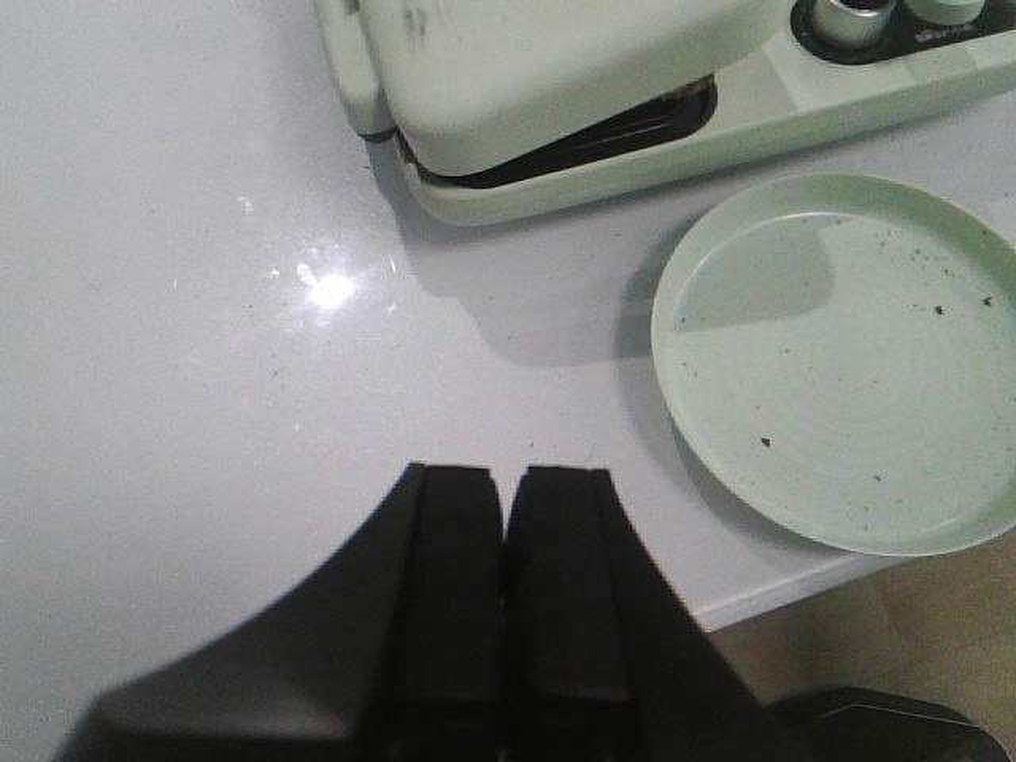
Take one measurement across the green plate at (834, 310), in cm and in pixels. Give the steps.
Actual size ≈ 17.9 cm
Edges: (834, 175), (834, 545)
Size in the image = 545 − 175 = 370 px
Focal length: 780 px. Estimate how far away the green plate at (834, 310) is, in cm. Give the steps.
Distance from the camera = focal length × actual size ÷ size in the image = 780 × 17.9 ÷ 370 = 37.7 cm
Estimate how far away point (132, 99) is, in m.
0.443
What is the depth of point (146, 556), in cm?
33.9
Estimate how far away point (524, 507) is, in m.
0.102
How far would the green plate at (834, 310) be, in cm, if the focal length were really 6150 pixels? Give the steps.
Distance from the camera = focal length × actual size ÷ size in the image = 6150 × 17.9 ÷ 370 = 297.5 cm
